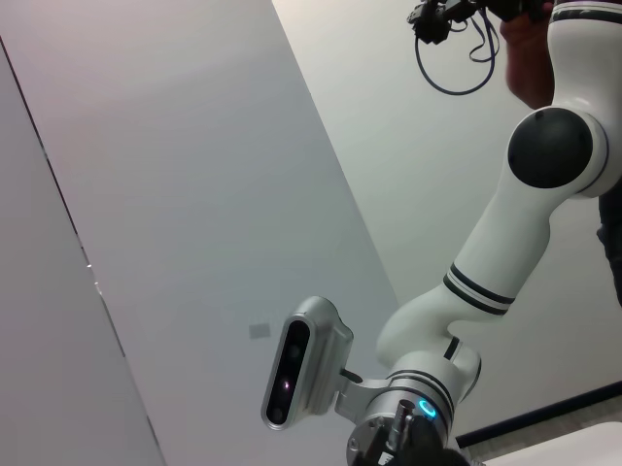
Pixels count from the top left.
Of the two, the surface at <386, 206> and the surface at <183, 378>, the farther is the surface at <386, 206>.
Comparing the surface at <454, 129> and the surface at <206, 28>, the more distant object is the surface at <454, 129>.
The surface at <367, 93> appears at a camera distance of 2.18 meters.
The distance between the lens and the surface at <558, 244> is 2.11 meters.
Relative to the camera, the surface at <506, 98> sits at a depth of 2.10 meters.
